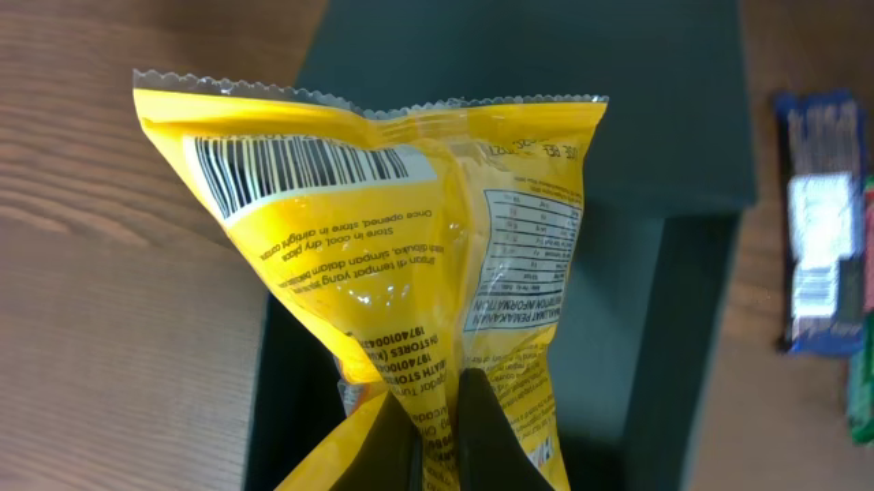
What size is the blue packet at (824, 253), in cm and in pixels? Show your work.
Real size ≈ 13.7 cm
Endpoints: (819, 95), (828, 355)
Apparent size = √((828 − 819)² + (355 − 95)²) = 260 px
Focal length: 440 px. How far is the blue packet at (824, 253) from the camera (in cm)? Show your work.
Depth = focal length × real size / apparent size = 440 × 13.7 / 260 = 23.2 cm
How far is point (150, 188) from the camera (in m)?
0.29
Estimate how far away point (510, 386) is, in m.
0.10
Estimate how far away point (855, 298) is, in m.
0.23
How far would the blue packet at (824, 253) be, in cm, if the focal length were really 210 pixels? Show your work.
Depth = focal length × real size / apparent size = 210 × 13.7 / 260 = 11.1 cm
